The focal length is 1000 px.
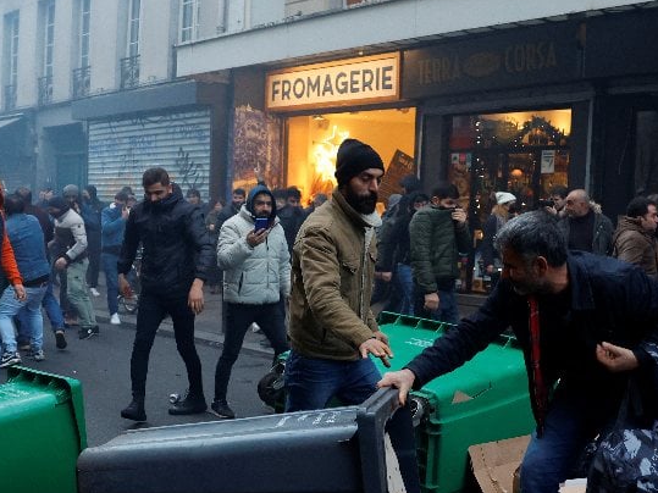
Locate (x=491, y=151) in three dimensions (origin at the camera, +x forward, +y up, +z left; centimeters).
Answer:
(1513, 142, -246)

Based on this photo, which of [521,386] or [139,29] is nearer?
[521,386]

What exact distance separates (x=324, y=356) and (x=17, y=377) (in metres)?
1.62

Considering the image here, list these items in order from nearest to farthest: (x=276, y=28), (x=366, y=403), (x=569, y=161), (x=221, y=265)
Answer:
(x=366, y=403)
(x=221, y=265)
(x=569, y=161)
(x=276, y=28)

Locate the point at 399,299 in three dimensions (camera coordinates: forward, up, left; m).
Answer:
(11.23, -0.60, -0.80)

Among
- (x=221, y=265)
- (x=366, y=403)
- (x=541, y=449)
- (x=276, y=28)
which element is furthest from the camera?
(x=276, y=28)

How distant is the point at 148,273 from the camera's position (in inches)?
301

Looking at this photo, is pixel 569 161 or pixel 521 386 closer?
pixel 521 386

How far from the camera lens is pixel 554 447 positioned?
12.0ft

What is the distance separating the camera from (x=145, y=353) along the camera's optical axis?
7.55m

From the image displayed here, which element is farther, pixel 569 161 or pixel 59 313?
pixel 569 161

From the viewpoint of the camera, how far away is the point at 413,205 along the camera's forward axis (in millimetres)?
11395

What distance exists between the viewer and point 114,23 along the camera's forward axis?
2370 centimetres

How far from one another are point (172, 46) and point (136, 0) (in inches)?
115

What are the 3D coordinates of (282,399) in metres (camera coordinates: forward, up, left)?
(5.55, -0.86, 0.26)

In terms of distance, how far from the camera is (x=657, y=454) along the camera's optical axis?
3323 millimetres

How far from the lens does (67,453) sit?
4631 millimetres

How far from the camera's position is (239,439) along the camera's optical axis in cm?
309

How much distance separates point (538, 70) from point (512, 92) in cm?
81

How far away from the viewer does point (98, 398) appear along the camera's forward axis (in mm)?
8219

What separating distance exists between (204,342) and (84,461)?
8.41 m

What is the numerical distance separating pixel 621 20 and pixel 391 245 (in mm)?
4291

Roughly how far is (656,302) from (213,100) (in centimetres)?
1663
